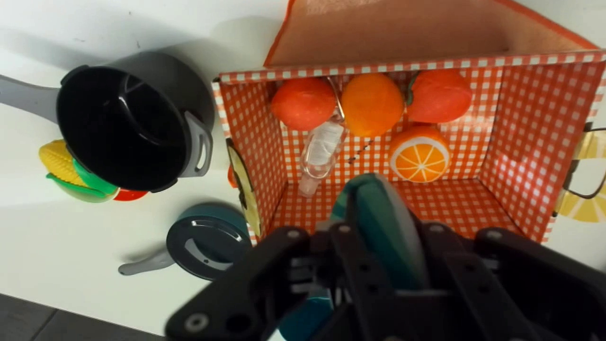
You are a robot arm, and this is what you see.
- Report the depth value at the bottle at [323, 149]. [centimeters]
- around 35.6 cm
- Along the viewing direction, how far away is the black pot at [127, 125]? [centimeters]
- around 36.3 cm
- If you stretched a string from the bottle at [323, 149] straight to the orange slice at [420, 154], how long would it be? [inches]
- around 3.7 in
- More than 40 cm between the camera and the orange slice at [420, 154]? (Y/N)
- N
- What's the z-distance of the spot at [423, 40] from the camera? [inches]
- around 12.2 in
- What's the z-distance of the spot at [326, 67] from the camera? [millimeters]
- around 235 mm
